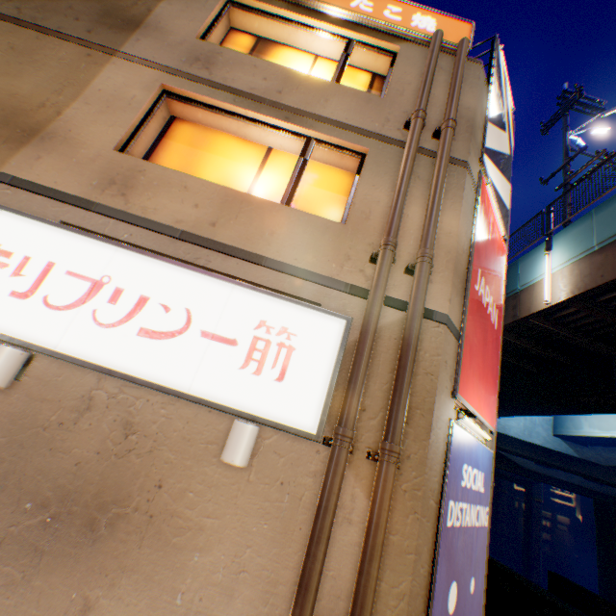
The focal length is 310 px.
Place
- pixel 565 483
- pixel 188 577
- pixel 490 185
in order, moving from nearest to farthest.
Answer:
pixel 188 577 → pixel 490 185 → pixel 565 483

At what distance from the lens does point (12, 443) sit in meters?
3.27

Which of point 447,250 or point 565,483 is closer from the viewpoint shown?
point 447,250

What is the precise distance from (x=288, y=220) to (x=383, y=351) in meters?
2.34

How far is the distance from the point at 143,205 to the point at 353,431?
4.16 metres

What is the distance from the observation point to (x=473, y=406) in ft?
16.4

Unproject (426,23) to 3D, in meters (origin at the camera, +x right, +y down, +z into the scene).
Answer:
(2.52, -6.03, 6.53)

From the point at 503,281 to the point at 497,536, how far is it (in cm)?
8176

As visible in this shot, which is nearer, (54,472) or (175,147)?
(54,472)

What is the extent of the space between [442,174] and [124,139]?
16.4ft

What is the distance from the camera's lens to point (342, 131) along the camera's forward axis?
5.37m

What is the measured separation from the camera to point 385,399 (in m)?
3.85

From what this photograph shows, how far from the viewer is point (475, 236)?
17.9 ft

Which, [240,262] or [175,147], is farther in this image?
[175,147]

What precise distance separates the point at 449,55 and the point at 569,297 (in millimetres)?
7100

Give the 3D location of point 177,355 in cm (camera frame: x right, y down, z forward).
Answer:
(-150, 55, 354)

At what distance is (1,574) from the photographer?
290 centimetres

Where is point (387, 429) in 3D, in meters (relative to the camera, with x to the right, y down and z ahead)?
(0.88, 1.35, 3.41)

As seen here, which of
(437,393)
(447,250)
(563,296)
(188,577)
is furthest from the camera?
(563,296)

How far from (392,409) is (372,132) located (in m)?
4.68

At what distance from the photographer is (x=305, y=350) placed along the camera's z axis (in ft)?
12.2

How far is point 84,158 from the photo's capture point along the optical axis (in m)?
4.60

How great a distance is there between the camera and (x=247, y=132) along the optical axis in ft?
18.7
